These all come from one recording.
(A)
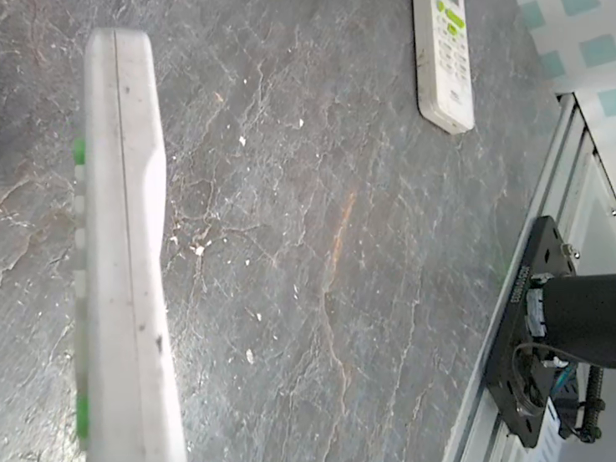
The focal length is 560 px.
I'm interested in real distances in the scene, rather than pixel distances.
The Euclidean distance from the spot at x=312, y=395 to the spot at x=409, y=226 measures 0.15 m.
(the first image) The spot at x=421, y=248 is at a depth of 0.42 m.
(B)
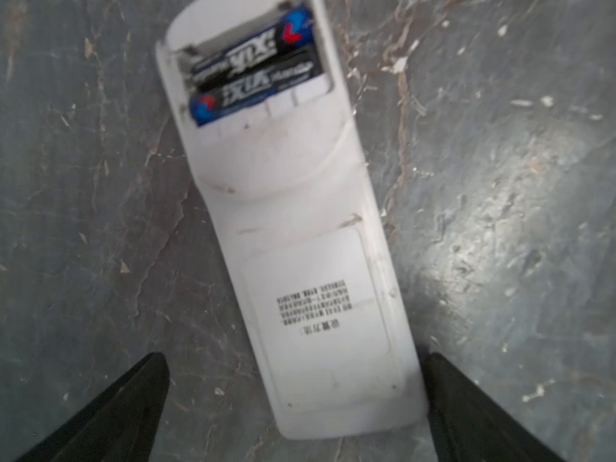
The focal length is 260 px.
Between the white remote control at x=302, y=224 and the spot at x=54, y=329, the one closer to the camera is the white remote control at x=302, y=224.
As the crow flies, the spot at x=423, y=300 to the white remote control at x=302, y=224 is 0.05 m.
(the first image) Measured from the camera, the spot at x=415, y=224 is 0.42 m away.
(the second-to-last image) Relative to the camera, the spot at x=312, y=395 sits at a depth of 0.31 m.
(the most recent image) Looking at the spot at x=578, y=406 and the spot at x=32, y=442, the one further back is the spot at x=32, y=442.
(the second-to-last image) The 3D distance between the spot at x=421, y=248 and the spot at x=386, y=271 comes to 0.05 m.
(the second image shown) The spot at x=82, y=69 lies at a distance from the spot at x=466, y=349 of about 0.19 m.
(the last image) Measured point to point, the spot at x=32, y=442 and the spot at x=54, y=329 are 0.07 m apart.
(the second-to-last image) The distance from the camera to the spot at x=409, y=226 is 0.41 m.
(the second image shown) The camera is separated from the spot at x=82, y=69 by 0.10 m.
